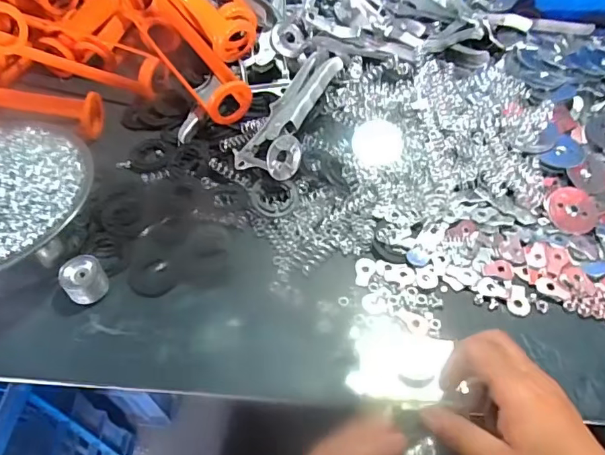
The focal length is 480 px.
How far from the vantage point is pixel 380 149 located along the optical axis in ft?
1.610

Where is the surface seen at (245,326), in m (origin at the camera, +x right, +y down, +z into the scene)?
(-0.050, 0.086, 0.417)

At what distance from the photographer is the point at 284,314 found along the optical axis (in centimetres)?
41.9

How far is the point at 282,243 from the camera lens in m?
0.459

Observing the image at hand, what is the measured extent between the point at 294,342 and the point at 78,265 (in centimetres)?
20.0

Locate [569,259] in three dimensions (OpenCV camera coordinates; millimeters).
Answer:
(243, 29, 440)

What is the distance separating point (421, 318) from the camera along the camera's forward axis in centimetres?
41.1

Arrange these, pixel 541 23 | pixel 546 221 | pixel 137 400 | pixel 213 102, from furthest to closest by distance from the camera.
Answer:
1. pixel 137 400
2. pixel 541 23
3. pixel 213 102
4. pixel 546 221

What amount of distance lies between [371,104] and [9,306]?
1.355 ft

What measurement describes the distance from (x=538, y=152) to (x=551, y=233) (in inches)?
3.25

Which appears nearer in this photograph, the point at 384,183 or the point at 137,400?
the point at 384,183

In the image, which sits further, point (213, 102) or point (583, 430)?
point (213, 102)

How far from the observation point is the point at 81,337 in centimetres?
41.2

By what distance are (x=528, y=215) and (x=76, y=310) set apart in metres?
0.427

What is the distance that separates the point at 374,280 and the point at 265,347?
0.373 ft

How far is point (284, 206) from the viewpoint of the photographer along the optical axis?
478mm

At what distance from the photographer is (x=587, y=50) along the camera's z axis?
1.924 feet

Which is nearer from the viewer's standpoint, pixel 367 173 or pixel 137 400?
pixel 367 173

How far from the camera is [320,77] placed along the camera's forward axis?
52.7 cm

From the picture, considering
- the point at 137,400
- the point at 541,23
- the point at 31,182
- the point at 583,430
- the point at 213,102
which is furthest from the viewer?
the point at 137,400

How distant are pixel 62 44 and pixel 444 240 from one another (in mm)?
530

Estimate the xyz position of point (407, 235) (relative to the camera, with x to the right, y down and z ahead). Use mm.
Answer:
(101, 8, 465)

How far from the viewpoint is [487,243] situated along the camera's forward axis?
0.452 metres
